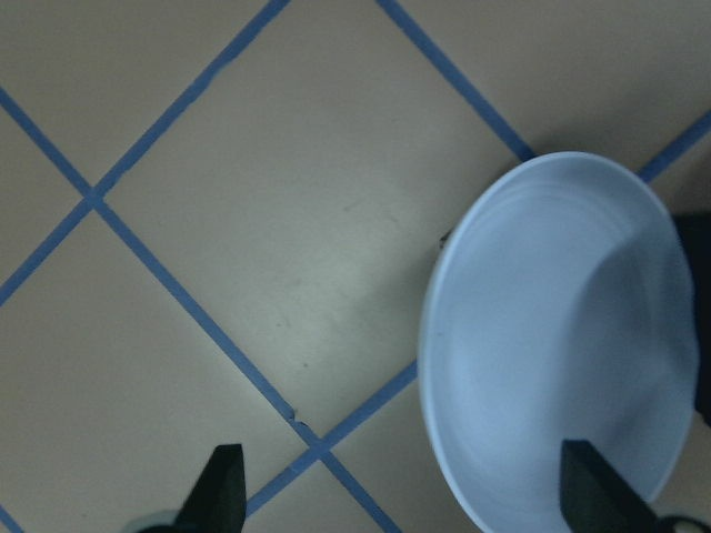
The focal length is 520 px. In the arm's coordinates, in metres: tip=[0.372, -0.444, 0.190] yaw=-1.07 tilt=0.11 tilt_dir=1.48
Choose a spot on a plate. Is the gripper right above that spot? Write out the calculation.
Plate: pixel (557, 332)
Spot straight below the gripper: (403, 338)
Gap right in the picture ≈ 0.093 m
Gap up in the picture ≈ 0.009 m
Picture right, in the arm's axes = (cos(yaw), sin(yaw)) = (cos(-1.07), sin(-1.07)) = (0.480, -0.877)
Picture up, in the arm's axes = (-sin(yaw), cos(yaw)) = (0.877, 0.480)
Move = gap right * picture right + gap up * picture up = 0.093 * (0.480, -0.877) + 0.009 * (0.877, 0.480) = (0.053, -0.077) m
Target = tip + move = (0.372, -0.444) + (0.053, -0.077) = (0.425, -0.521) m
Length of the move = sqrt(0.053^2 + (-0.077)^2) = 0.093 m
Lined up (within 0.02 m)? 0.093 >= 0.02, so no
